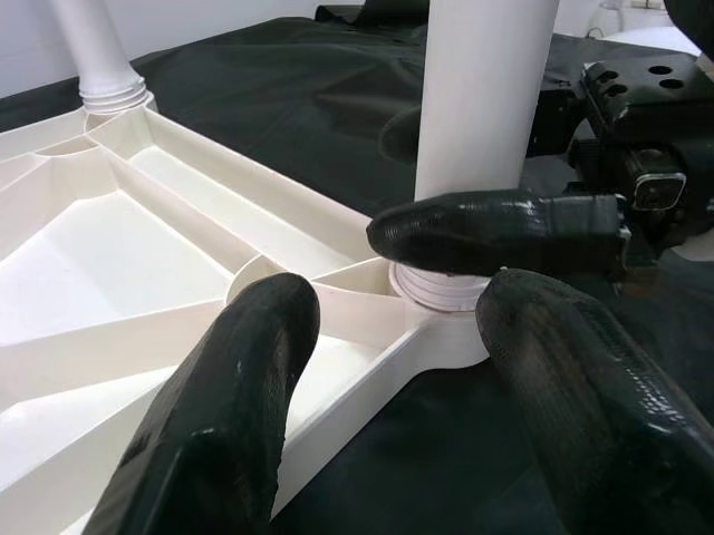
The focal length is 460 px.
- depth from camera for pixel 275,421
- 7.1 cm
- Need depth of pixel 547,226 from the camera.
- 12.4 cm
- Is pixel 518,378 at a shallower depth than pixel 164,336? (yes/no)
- yes
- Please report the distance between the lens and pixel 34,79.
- 45.6 cm
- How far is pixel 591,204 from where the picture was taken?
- 12.5 cm
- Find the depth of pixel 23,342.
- 17.1 cm
